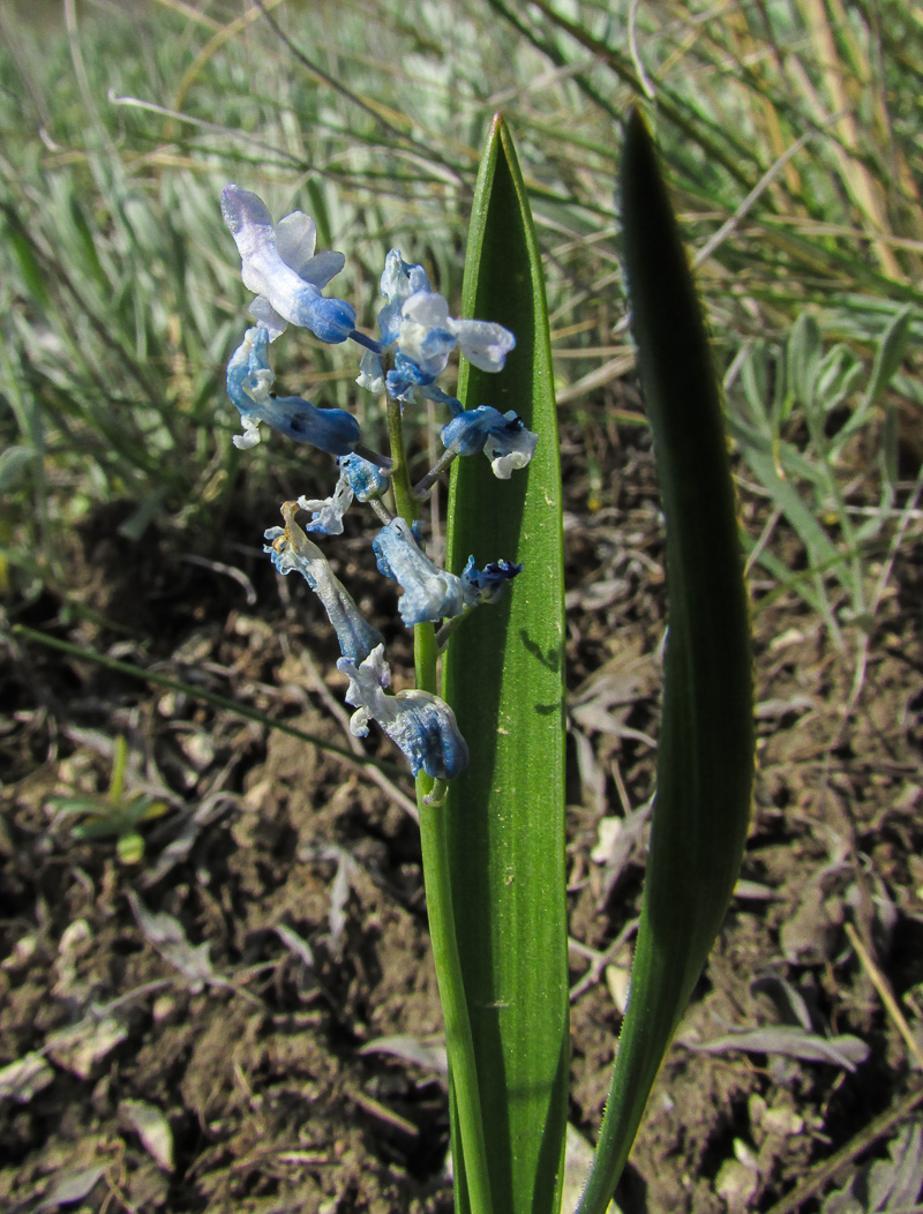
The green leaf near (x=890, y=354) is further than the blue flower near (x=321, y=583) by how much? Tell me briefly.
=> Depth difference is 8.5 cm.
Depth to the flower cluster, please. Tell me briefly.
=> I'd estimate 12.9 cm.
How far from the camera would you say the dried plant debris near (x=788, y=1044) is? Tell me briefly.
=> Maybe 19.2 cm.
